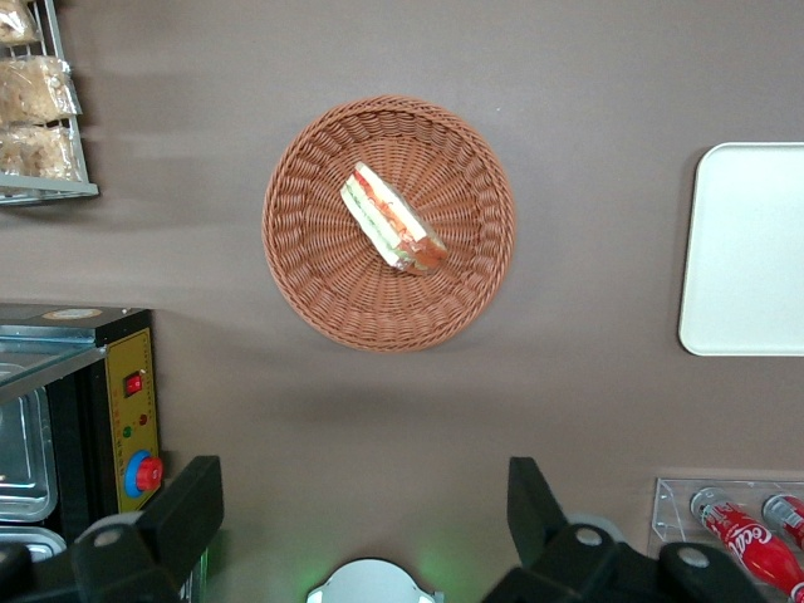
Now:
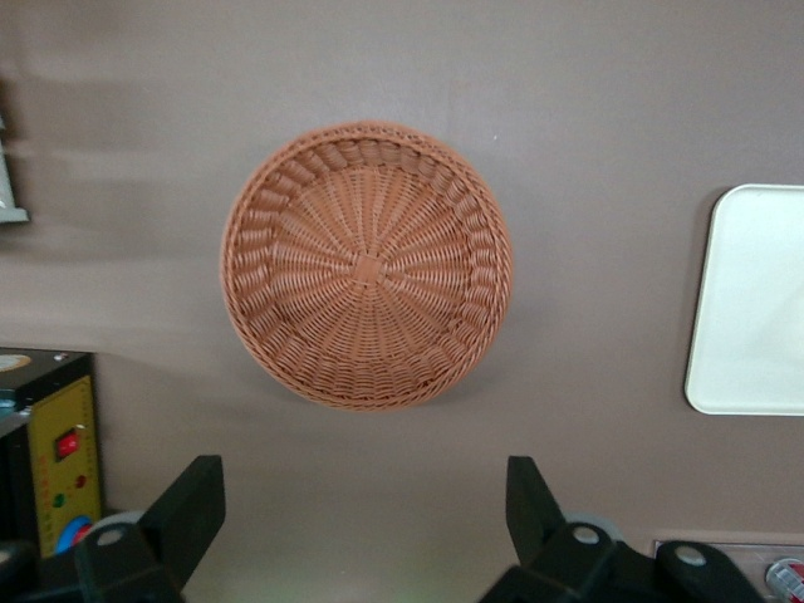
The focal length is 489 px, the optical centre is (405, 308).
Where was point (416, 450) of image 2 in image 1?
[435, 393]
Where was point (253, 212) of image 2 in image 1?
[289, 179]
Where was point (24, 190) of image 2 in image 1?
[95, 168]
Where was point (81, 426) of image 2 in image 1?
[143, 371]
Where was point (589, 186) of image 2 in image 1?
[583, 149]
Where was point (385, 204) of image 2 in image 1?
[402, 170]
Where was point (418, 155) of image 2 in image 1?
[431, 123]
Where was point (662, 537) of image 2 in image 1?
[661, 474]
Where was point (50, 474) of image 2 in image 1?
[121, 407]
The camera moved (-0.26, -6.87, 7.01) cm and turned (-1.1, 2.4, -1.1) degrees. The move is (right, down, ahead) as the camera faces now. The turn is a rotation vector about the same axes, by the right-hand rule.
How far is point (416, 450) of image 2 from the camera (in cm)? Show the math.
Same point in image 1: (435, 393)
Lens distortion: small
Corrected for the turn = (435, 393) rotated by (1.1, -2.4, 1.1) degrees = (413, 384)
Shift in y = 384 - 450 = -66 px
Pixels from centre = 384 - 308 = 76 px
Depth = (focal length * move down - pixels from centre * move ahead) / shift = (489 * (-6.87) - 76 * 7.01) / (-66) = (-3359.43 - 532.76) / (-66) = -3892.19 / (-66) = 59.0 cm
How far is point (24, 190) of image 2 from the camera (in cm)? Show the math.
Same point in image 1: (95, 168)
Lens distortion: small
Corrected for the turn = (95, 168) rotated by (1.1, -2.4, 1.1) degrees = (66, 147)
Shift in y = 147 - 190 = -43 px
Pixels from centre = 147 - 308 = -161 px
Depth = (focal length * move down - pixels from centre * move ahead) / shift = (489 * (-6.87) - (-161) * 7.01) / (-43) = (-3359.43 - (-1128.61)) / (-43) = -2230.82 / (-43) = 51.9 cm
